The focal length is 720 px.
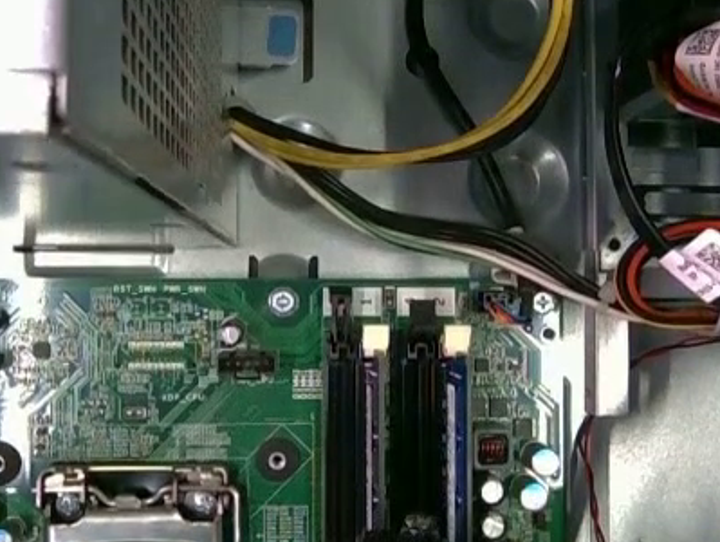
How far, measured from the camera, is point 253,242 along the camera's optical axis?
0.21 metres

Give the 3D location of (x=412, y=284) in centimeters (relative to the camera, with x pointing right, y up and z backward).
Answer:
(1.5, -0.4, -20.2)

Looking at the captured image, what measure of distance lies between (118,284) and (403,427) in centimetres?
8.6

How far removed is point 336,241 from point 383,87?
48 mm

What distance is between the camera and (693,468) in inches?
8.75

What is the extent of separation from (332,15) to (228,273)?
83 mm

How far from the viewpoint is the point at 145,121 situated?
87 millimetres

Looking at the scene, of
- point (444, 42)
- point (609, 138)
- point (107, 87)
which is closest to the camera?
point (107, 87)

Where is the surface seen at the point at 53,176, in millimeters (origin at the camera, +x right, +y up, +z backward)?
(-33, 10, -75)

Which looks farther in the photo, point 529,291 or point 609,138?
point 529,291

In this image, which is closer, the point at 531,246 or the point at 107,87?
the point at 107,87

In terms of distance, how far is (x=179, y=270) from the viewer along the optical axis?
0.662ft

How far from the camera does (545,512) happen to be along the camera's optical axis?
0.20 meters

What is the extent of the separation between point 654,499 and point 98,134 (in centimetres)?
21.0

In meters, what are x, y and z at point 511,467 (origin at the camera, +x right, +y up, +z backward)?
(0.042, -0.054, -0.196)

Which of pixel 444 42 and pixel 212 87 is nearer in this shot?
pixel 212 87

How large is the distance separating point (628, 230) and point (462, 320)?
0.191 feet

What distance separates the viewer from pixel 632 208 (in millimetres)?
146

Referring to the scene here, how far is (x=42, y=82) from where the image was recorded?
55mm

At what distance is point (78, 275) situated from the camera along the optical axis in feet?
0.65

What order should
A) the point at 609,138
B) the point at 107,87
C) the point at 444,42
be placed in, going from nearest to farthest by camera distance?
the point at 107,87 < the point at 609,138 < the point at 444,42

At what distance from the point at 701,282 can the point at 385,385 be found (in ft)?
0.27

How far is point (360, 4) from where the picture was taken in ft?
0.70
